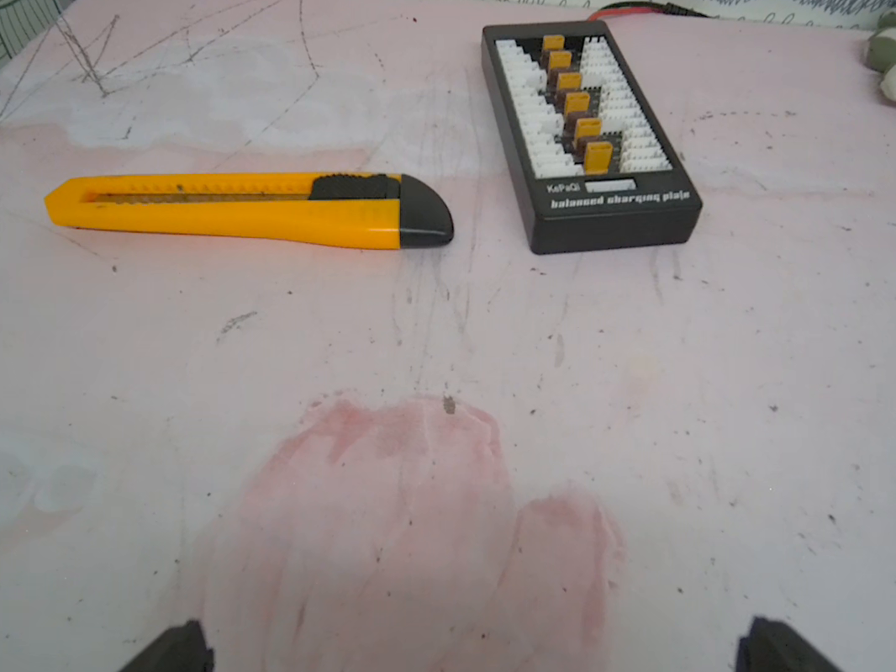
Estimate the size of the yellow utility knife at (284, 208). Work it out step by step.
True span ~ 16.2 cm
Opposite edges: (45, 201), (449, 213)
Span in pixels = sqrt((449 - 45)**2 + (213 - 201)**2) = 404 px
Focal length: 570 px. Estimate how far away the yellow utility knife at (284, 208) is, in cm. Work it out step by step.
Distance = focal length * true span / span in pixels = 570 * 16.2 / 404 = 22.9 cm
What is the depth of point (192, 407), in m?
0.188
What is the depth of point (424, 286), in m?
0.222
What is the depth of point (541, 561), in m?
0.161
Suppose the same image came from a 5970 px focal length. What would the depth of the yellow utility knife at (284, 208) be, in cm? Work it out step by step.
Distance = focal length * true span / span in pixels = 5970 * 16.2 / 404 = 239.4 cm
